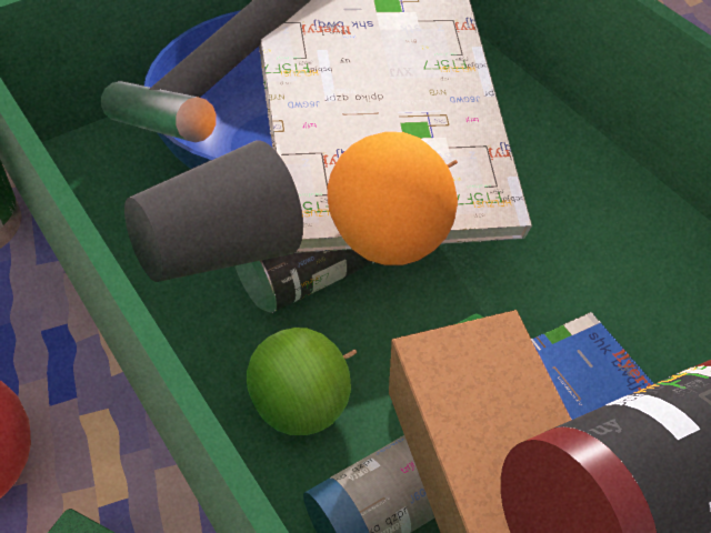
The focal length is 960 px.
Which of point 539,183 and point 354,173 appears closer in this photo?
point 354,173

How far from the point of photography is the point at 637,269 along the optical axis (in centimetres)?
62.9

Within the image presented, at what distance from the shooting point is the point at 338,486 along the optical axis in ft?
1.578

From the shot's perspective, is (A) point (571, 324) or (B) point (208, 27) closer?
(A) point (571, 324)

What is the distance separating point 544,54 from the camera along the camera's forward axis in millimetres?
738

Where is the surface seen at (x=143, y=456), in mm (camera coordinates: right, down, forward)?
(-121, 109, 546)

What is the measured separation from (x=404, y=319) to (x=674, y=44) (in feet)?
0.813

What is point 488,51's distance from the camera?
0.787m

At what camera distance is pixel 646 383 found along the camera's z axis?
0.537m

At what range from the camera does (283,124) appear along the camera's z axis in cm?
60.0

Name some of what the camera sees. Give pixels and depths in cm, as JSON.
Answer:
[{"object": "hammer", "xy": [197, 76], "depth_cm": 60.8}, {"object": "cup", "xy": [217, 215], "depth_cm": 50.9}]

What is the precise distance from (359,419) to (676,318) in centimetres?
21.2

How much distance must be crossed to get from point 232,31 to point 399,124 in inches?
4.87

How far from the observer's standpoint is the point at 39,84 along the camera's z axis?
2.262 feet

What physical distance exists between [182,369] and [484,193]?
242 mm

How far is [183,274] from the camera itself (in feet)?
1.706

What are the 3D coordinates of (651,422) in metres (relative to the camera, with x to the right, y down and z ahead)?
(0.114, 0.060, 0.368)

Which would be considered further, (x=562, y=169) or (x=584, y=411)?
(x=562, y=169)
